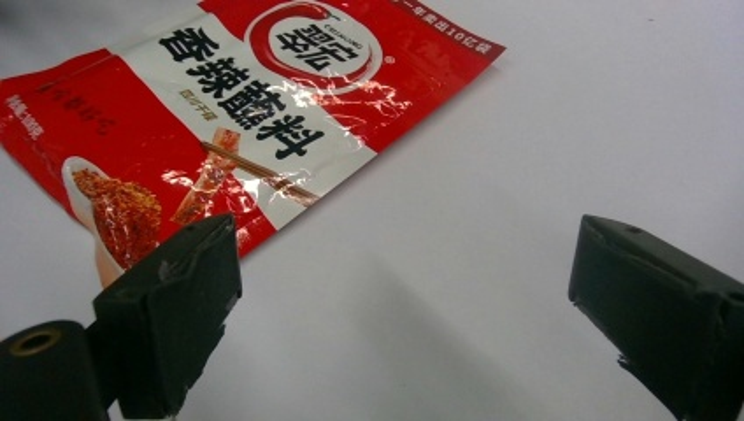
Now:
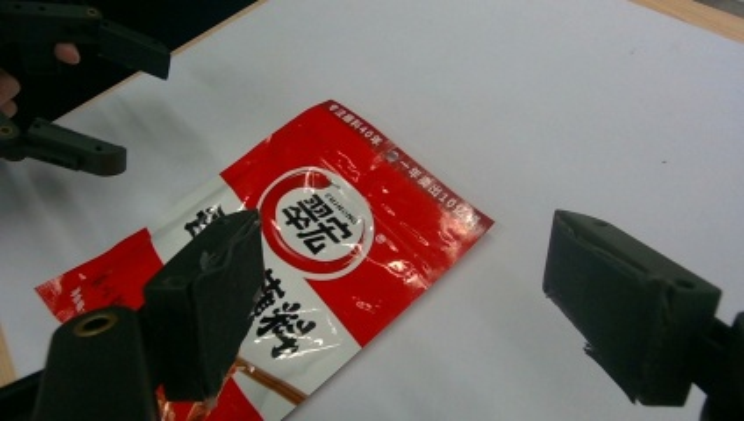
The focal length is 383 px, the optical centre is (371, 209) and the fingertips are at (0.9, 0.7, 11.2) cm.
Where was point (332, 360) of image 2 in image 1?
[344, 165]
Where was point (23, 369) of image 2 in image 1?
out of view
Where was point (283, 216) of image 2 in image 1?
[278, 41]
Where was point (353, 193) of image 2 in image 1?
[355, 25]
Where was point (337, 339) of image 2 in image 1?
[348, 147]
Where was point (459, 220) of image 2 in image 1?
[468, 50]
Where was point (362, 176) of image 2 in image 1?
[363, 11]
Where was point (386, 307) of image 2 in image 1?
[399, 120]
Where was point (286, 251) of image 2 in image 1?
[284, 68]
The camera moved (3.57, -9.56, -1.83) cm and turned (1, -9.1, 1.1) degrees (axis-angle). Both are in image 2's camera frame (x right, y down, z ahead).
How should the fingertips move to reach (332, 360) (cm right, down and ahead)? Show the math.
Match in image 1: (344, 165)
Lens distortion: small
Without the rotation = (344, 165) rotated by (-1, 9.1, -1.1) degrees = (404, 172)
Disparity in y = 172 − 360 = -188 px
Pixels from centre = 172 − 209 = -37 px
Depth = (focal length × move down − pixels from centre × move ahead) ÷ disparity = (383 × (-9.56) − (-37) × (-1.83)) ÷ (-188) = (-3661.48 − 67.71) ÷ (-188) = -3729.19 ÷ (-188) = 19.8 cm
Right of the camera = (x − centre x) × depth ÷ focal length = (332 − 371) × 19.8 ÷ 383 = -2.0 cm
Down from the camera = (y − centre y) × depth ÷ focal length = (360 − 209) × 19.8 ÷ 383 = 7.8 cm
From the fingertips = (right, down, depth) − fingertips = (-2.0, 7.8, 19.8) − (0.9, 0.7, 11.2) = (-2.9, 7.1, 8.6) cm
Would the fingertips close on that exact spot? no
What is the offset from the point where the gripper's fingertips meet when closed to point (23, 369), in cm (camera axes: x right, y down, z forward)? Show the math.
Match in image 1: out of view, so can't triangulate
Estimated depth ≈ 21.9 cm
Right of the camera = (x − centre x) × depth ÷ focal length = (23 − 371) × 21.9 ÷ 383 = -19.9 cm
Down from the camera = (y − centre y) × depth ÷ focal length = (369 − 209) × 21.9 ÷ 383 = 9.1 cm
From the fingertips = (right, down, depth) − fingertips = (-19.9, 9.1, 21.9) − (0.9, 0.7, 11.2) = (-20.8, 8.4, 10.7) cm
Would the fingertips close on that exact spot? no
